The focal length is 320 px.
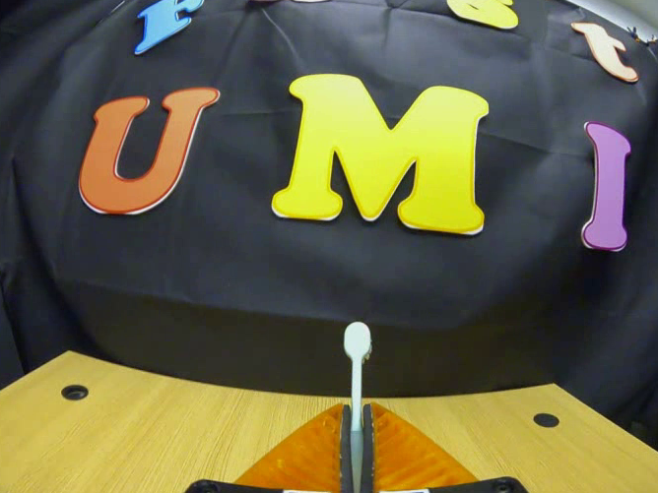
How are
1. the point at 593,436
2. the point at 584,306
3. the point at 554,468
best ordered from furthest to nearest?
the point at 584,306 → the point at 593,436 → the point at 554,468

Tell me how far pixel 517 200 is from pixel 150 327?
642 mm

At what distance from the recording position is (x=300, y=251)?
443 mm

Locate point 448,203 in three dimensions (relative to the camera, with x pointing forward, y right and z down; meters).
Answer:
(0.448, 0.181, -0.078)

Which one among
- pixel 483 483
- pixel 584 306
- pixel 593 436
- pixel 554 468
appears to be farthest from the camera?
pixel 584 306

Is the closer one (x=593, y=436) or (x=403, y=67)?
(x=593, y=436)

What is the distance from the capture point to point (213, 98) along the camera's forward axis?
1.546 ft

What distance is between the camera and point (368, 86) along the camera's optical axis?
45.8 cm

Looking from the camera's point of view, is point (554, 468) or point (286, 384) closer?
point (554, 468)

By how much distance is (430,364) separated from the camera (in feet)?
1.440

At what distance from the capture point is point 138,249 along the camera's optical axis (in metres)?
0.434

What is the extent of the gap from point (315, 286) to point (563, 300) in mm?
448

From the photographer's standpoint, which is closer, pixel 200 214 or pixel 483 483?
pixel 483 483

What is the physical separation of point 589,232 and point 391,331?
42.9 cm

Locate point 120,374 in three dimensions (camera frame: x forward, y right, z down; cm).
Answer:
(39.3, -35.6, 22.6)

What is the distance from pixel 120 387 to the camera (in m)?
0.357

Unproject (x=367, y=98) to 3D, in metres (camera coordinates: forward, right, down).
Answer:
(0.455, 0.056, -0.276)

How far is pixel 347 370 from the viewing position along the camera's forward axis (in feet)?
1.420

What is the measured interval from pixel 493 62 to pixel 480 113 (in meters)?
0.175

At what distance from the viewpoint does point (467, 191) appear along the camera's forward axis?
44.8cm

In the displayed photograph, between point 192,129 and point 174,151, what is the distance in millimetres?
51

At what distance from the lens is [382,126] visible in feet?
1.488

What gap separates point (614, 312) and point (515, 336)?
29.1 cm
